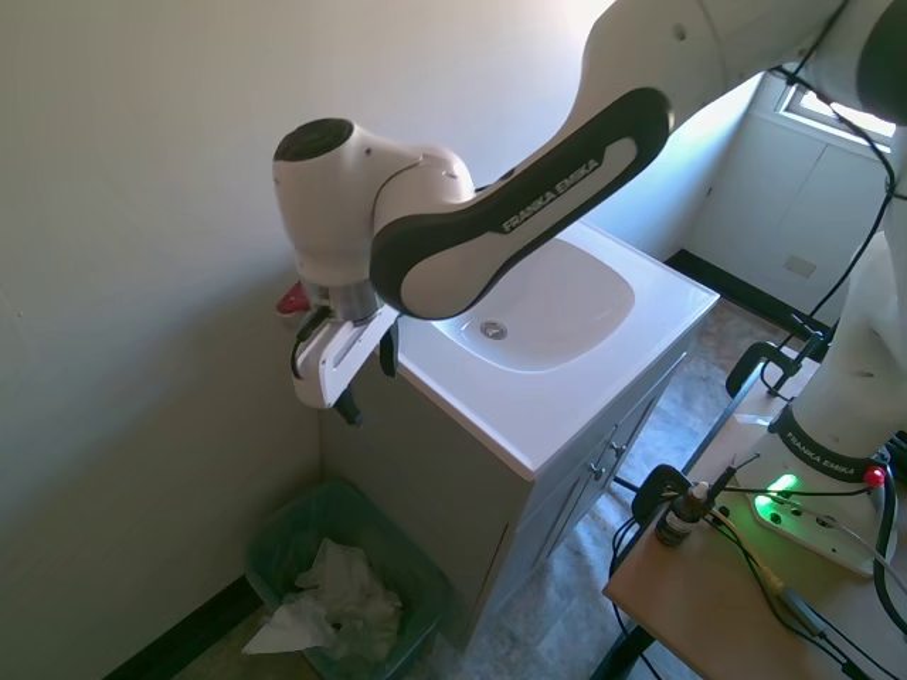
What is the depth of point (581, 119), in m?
0.416
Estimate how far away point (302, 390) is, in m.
0.578
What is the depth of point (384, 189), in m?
0.503
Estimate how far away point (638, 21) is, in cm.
41.7
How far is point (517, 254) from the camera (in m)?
0.451
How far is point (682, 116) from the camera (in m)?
0.447
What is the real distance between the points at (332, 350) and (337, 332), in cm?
1.9
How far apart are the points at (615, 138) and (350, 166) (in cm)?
21.1
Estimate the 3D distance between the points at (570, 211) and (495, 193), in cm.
6.1
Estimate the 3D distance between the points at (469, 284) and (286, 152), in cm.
19.2
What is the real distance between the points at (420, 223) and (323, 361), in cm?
19.4
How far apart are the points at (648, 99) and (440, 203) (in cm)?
17.0
